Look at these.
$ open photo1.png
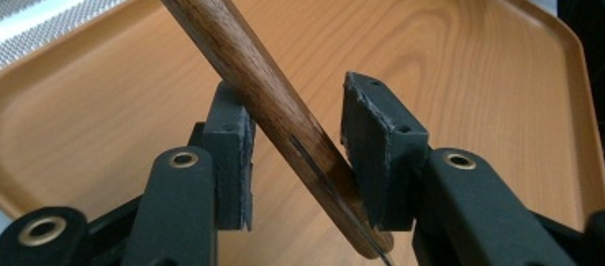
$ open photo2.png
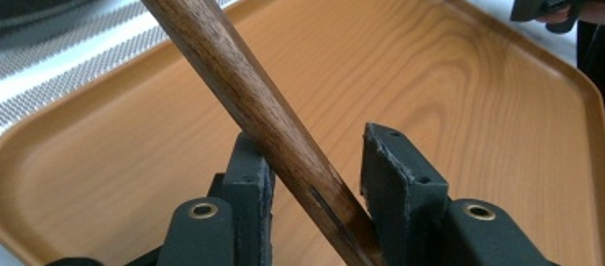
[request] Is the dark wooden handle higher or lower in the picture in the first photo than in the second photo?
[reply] Higher.
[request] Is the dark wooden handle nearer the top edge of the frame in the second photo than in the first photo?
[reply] No.
